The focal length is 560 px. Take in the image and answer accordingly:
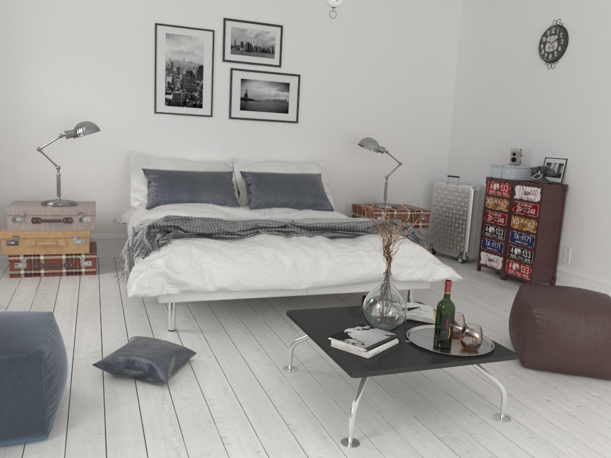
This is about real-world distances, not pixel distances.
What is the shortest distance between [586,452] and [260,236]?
227 centimetres

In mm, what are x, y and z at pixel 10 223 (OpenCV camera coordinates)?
(-2281, -46, 4331)

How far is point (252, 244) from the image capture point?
358 cm

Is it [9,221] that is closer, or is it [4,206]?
[9,221]

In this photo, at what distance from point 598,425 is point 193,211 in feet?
10.6

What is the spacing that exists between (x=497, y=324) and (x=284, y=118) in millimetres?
2987

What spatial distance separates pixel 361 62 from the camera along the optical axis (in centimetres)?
589

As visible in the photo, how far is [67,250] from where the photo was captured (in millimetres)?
4507

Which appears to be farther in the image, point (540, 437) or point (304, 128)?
point (304, 128)

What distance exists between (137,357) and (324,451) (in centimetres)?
106

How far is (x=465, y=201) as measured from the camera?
18.9 feet

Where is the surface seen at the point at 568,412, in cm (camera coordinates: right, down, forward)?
(123, 86, 260)

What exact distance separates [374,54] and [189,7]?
196 cm

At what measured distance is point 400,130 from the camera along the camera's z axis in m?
6.18

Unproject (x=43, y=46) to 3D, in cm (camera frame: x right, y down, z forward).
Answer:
(-226, -158, 483)

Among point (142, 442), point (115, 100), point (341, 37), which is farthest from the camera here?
point (341, 37)

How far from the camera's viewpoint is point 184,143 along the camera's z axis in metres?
5.39

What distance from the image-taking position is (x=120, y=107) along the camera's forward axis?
5.13m

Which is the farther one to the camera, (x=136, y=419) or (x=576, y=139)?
(x=576, y=139)

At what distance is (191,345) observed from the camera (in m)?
3.19

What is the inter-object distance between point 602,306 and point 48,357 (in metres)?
2.74

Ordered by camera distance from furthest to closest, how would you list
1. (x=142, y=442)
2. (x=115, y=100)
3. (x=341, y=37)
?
(x=341, y=37) > (x=115, y=100) > (x=142, y=442)

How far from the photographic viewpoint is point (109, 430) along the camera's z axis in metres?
2.25
